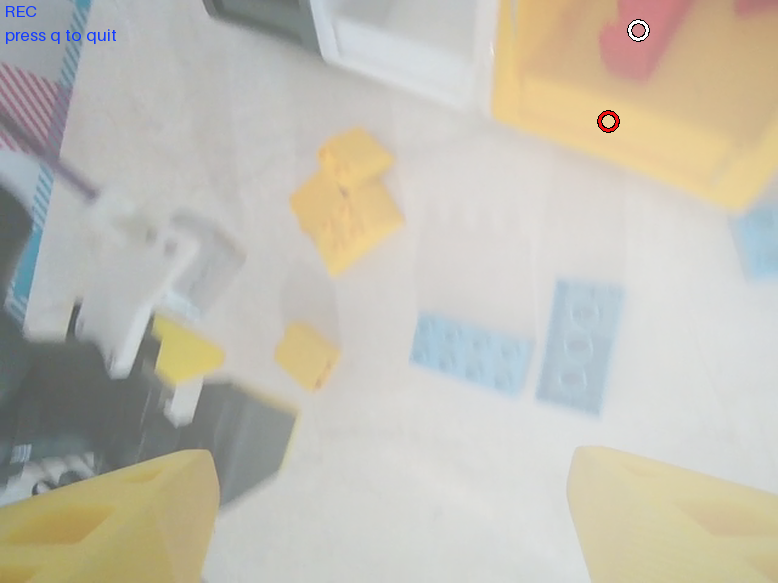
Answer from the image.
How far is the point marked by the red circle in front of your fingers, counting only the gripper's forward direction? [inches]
5.9

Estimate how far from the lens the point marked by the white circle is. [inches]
8.1

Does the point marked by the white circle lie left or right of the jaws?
right

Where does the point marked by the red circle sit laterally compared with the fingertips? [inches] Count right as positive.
+3.8

